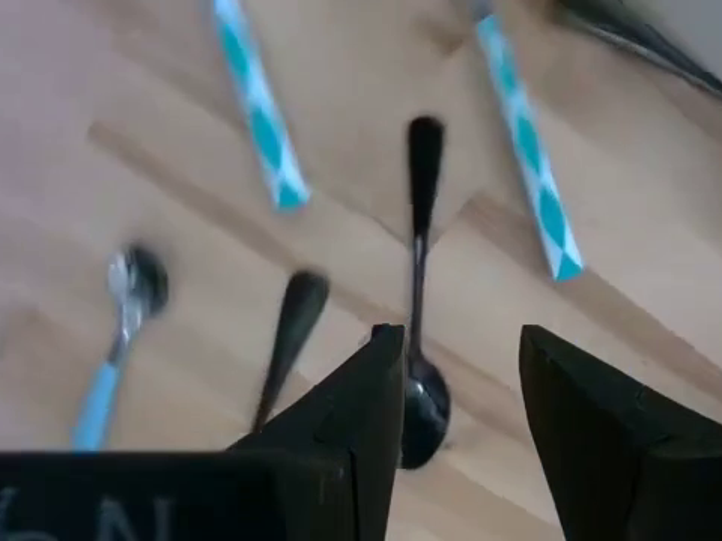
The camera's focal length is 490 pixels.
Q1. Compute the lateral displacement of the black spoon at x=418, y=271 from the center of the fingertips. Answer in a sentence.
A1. The side-to-side move that centers the gripper on the black spoon at x=418, y=271 is 0.015 m left.

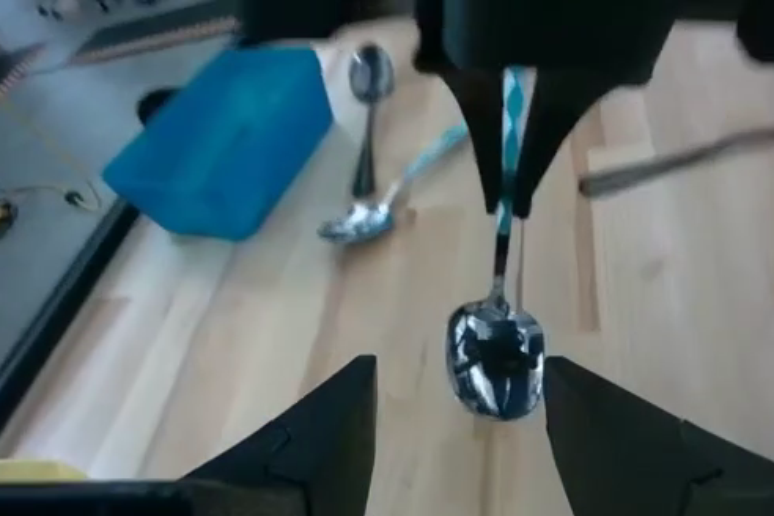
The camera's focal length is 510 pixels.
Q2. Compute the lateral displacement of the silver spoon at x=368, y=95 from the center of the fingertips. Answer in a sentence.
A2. The side-to-side move that centers the gripper on the silver spoon at x=368, y=95 is 0.056 m left.

